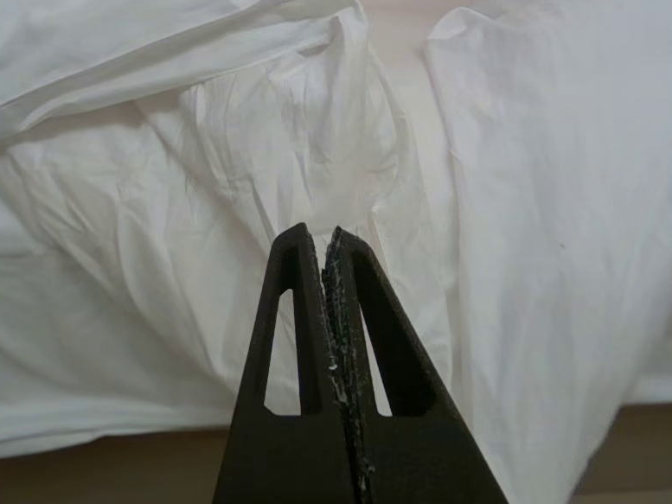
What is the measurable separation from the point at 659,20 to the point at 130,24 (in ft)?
1.47

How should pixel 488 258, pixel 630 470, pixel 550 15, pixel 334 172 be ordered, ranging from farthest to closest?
pixel 630 470
pixel 550 15
pixel 488 258
pixel 334 172

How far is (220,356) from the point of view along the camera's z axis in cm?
40.5

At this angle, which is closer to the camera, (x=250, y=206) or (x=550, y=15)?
(x=250, y=206)

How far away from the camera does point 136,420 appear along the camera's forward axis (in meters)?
0.53

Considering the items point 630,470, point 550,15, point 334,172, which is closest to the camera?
point 334,172

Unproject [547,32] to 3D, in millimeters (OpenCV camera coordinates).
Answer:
(187, -197, 526)

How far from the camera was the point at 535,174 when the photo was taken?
17.80 inches

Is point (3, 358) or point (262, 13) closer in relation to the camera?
point (262, 13)

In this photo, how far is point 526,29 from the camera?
1.763 ft

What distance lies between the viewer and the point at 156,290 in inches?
15.89

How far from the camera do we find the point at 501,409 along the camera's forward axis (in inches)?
16.97

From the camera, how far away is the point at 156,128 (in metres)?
0.42

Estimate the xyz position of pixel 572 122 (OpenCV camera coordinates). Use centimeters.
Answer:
(18.4, -10.2, 46.3)

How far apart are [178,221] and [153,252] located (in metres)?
0.03

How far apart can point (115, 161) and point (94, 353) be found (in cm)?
19.8

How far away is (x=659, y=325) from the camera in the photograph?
446mm

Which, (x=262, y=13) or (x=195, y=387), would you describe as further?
(x=195, y=387)

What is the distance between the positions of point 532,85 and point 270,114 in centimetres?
24.3

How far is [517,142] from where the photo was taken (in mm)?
464

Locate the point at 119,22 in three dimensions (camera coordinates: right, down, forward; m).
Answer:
(-0.153, -0.162, 0.383)

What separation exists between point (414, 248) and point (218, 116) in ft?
0.56

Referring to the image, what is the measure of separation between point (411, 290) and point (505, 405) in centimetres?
11.4
